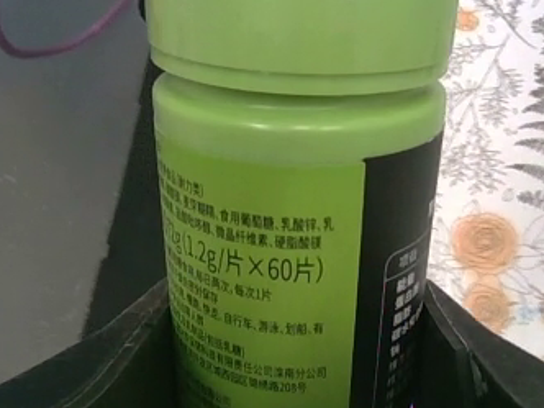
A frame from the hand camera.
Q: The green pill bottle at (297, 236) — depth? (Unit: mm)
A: roughly 96 millimeters
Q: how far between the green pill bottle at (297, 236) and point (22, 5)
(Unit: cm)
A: roughly 54.7 centimeters
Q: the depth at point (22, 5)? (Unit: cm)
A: roughly 56.6 centimeters
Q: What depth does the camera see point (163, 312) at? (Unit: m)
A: roughly 0.121 meters
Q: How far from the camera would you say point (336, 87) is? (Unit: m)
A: roughly 0.088 meters
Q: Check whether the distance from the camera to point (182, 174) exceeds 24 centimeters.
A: no
